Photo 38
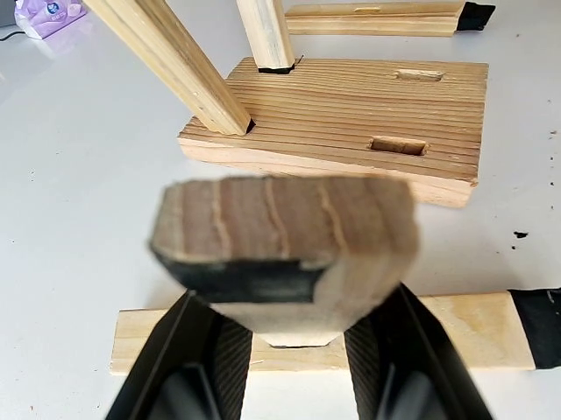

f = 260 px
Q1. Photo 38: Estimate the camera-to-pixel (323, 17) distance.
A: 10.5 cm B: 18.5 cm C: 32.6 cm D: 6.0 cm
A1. C

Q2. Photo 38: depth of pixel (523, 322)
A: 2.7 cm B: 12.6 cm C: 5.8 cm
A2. B

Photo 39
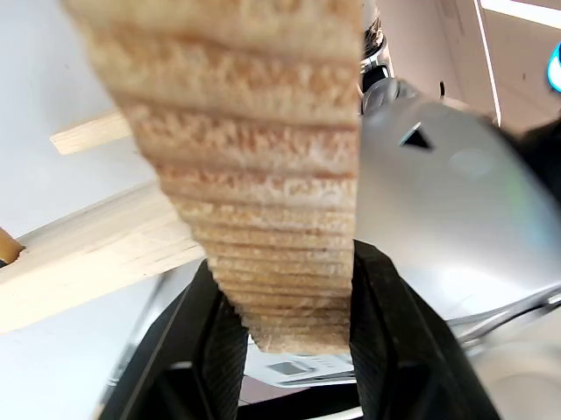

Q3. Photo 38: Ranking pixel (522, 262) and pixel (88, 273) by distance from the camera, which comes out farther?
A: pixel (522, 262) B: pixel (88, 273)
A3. B

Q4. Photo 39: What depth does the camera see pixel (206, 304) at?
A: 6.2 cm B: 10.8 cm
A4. A

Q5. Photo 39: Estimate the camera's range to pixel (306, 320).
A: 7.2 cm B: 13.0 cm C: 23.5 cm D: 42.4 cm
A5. A

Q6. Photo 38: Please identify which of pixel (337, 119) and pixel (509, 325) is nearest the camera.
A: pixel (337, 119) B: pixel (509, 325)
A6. B

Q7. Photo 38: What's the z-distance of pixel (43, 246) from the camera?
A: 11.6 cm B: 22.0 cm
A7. B

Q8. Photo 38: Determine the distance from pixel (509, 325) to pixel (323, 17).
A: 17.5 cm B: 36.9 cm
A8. B

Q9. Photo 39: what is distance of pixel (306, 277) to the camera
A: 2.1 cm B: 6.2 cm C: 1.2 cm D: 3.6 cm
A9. B

